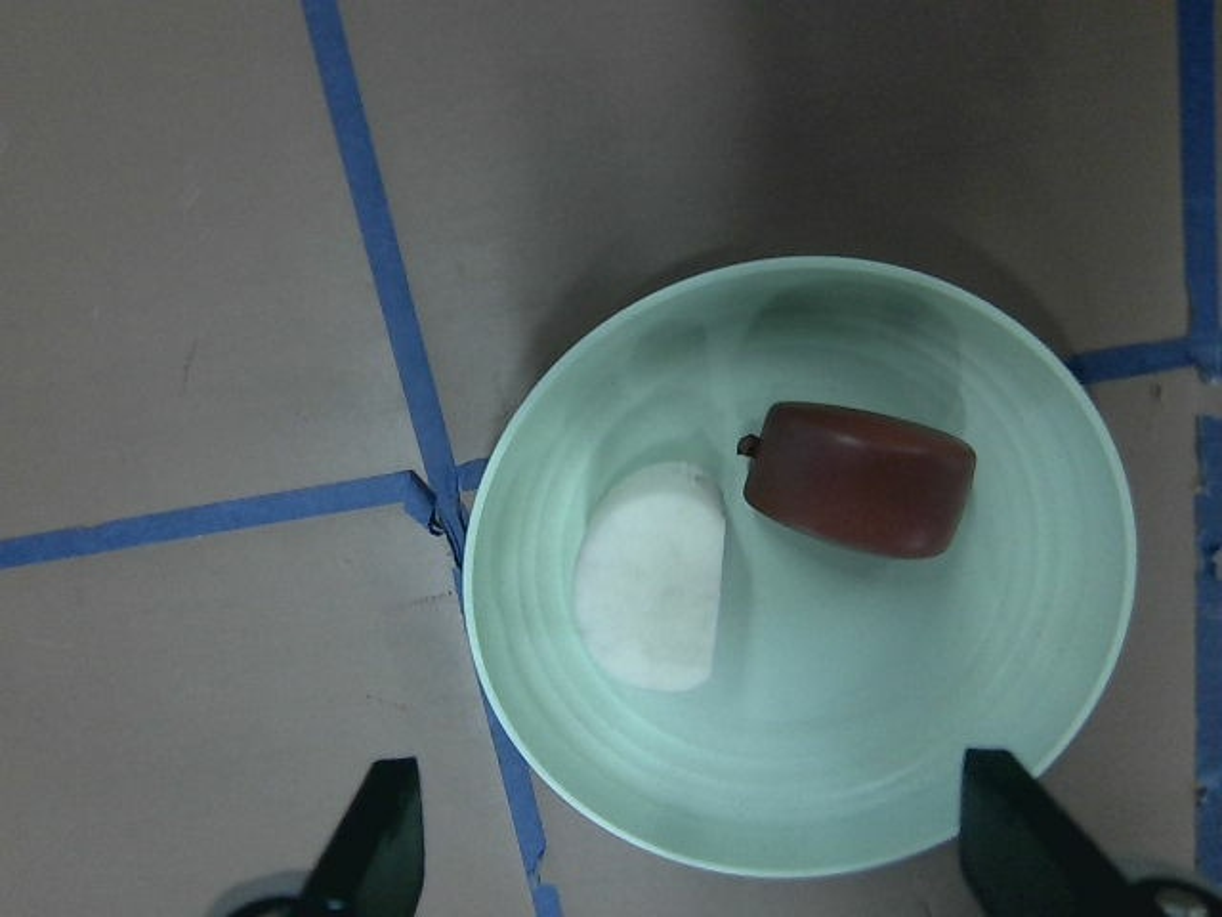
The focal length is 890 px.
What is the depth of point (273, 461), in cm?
28.6
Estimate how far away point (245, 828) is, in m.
0.325
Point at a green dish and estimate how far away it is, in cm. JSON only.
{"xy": [863, 667], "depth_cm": 29.5}
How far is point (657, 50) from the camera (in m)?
0.249
